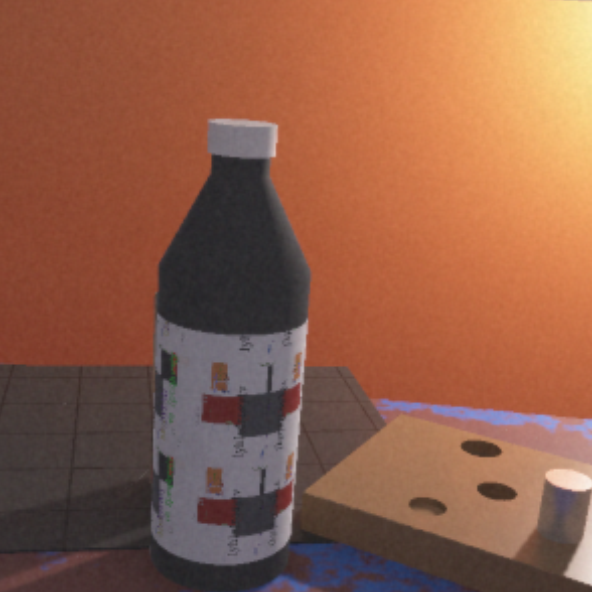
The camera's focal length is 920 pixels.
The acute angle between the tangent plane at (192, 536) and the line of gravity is 0 degrees.
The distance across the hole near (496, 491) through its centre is 2.2 centimeters.
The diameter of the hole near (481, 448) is 2.5 centimeters.
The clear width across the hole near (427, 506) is 2.0 centimeters.
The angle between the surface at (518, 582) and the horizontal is 90 degrees.
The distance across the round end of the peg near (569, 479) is 2.3 centimeters.
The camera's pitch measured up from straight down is 75 degrees.
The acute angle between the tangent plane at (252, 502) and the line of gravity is 0 degrees.
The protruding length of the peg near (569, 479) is 2.9 centimeters.
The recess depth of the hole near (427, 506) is 0.4 centimeters.
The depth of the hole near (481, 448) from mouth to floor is 0.8 centimeters.
